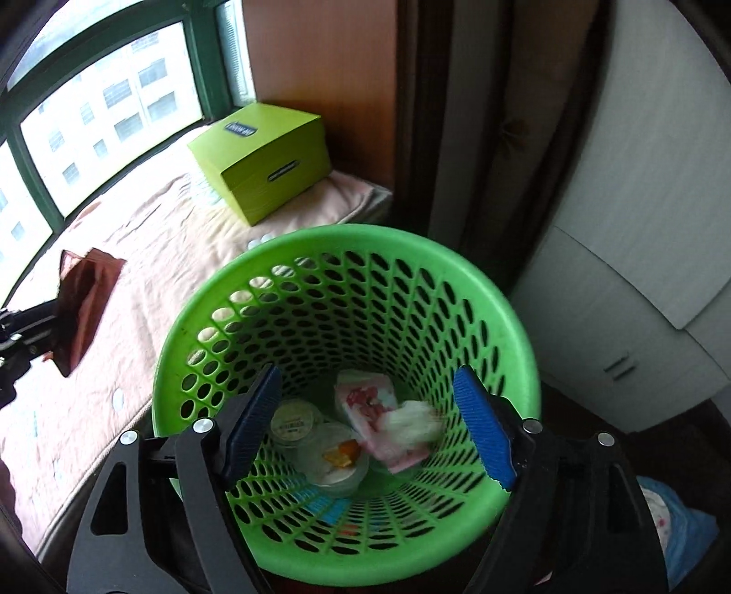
Q1. how far away is pixel (289, 333) from the camera in this shot
Options: 20.4cm | 8.8cm | 13.4cm | 30.9cm
A1. 30.9cm

Q2. the camera and pixel (266, 512) less than 40cm apart?
Options: No | Yes
A2. Yes

Q3. Distance from pixel (584, 196) to pixel (308, 251)?
Options: 62.9cm | 43.9cm
A3. 43.9cm

Q4. What's the range from the camera to pixel (449, 198)?
Options: 25.9cm | 48.9cm | 92.2cm
A4. 48.9cm

Q5. How far does pixel (283, 275) lie from the point of view of this shot?
Options: 14.5cm | 26.0cm
A5. 26.0cm

Q6. camera to pixel (308, 251) distance pls
Options: 11.9cm | 5.6cm | 25.3cm | 53.8cm
A6. 25.3cm

